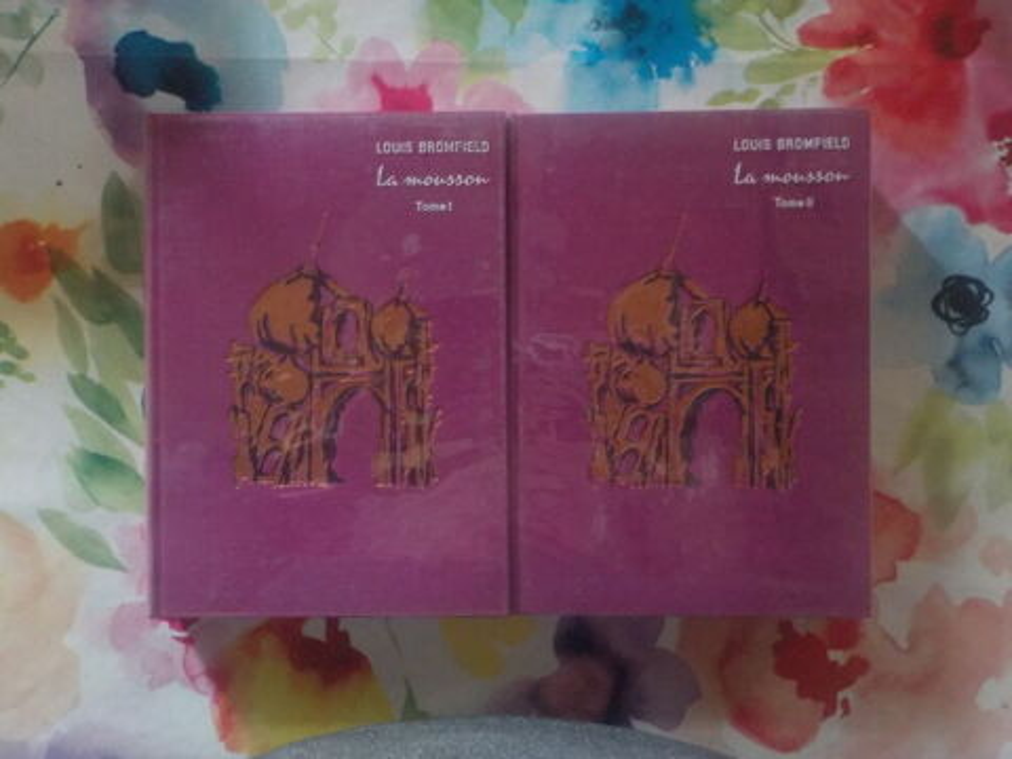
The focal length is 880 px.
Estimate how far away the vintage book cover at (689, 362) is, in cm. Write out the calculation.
Edge pixels: (689, 113), (689, 614)
Actual size ≈ 21.1 cm
Size in the image = 614 - 113 = 501 px
Depth = focal length × actual size / size in the image = 880 × 21.1 / 501 = 37.1 cm
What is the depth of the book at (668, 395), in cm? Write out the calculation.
Edge pixels: (687, 112), (687, 615)
Actual size ≈ 21.1 cm
Size in the image = 615 - 112 = 503 px
Depth = focal length × actual size / size in the image = 880 × 21.1 / 503 = 36.9 cm
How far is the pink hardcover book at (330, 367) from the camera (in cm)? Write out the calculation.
Edge pixels: (327, 114), (327, 615)
Actual size ≈ 21.0 cm
Size in the image = 615 - 114 = 501 px
Depth = focal length × actual size / size in the image = 880 × 21.0 / 501 = 36.9 cm
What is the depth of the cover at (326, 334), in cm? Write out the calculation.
Edge pixels: (326, 114), (326, 616)
Actual size ≈ 21.1 cm
Size in the image = 616 - 114 = 502 px
Depth = focal length × actual size / size in the image = 880 × 21.1 / 502 = 37.0 cm
